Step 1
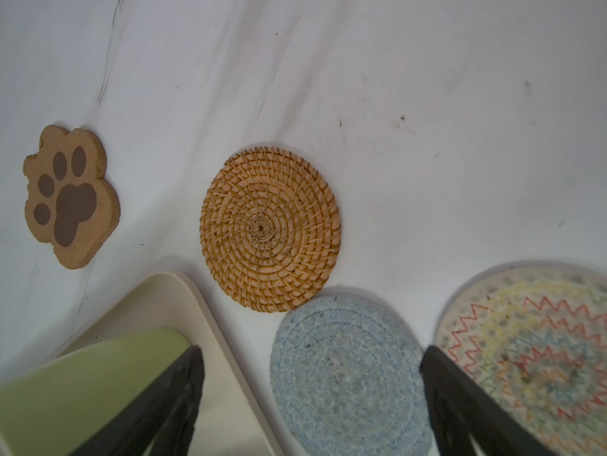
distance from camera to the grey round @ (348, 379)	6.6 inches
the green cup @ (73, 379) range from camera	5.4 inches
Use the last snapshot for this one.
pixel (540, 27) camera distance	4.9 inches
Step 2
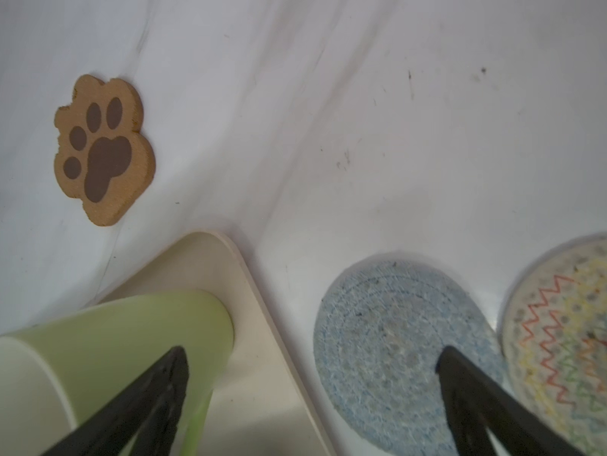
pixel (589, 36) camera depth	4.6 inches
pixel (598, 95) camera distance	4.6 inches
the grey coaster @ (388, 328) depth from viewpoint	6.2 inches
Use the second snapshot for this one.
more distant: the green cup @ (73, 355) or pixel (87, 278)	pixel (87, 278)
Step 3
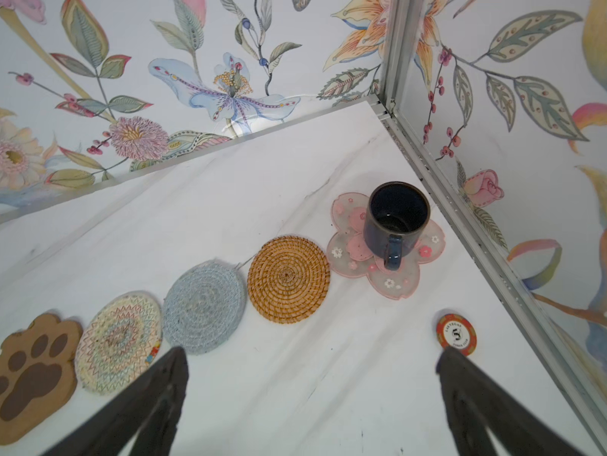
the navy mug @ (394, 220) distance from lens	13.0 inches
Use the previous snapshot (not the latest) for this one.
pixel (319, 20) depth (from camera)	6.3 inches
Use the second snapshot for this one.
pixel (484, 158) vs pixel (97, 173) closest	pixel (484, 158)
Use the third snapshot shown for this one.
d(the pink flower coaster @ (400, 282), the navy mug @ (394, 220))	2.9 inches
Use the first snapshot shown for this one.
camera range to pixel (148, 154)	8.4 inches
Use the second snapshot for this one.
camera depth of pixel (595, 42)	4.6 inches
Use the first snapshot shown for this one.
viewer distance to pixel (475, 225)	5.5 inches
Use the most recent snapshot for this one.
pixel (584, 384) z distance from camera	11.3 inches
